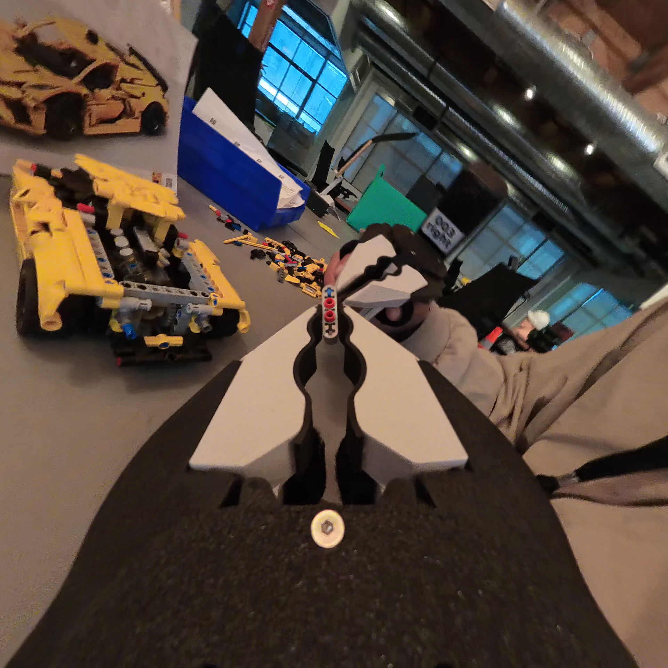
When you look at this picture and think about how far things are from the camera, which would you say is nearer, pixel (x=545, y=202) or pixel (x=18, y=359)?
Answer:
Pixel (x=18, y=359)
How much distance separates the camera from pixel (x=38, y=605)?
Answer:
10cm
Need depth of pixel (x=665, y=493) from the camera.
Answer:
21cm
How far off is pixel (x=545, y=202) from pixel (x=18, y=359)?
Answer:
643cm
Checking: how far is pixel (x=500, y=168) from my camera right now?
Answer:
494cm
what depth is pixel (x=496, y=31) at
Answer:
260cm
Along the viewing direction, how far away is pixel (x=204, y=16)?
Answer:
56cm
